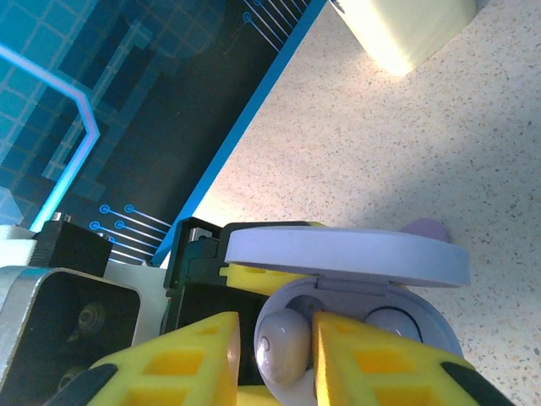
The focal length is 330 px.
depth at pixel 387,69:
44 centimeters
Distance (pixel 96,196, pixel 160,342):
60 centimeters
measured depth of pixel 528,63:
33 centimeters
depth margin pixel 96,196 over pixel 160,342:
53 centimeters
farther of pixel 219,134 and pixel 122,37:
Pixel 219,134
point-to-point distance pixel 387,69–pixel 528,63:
16 centimeters
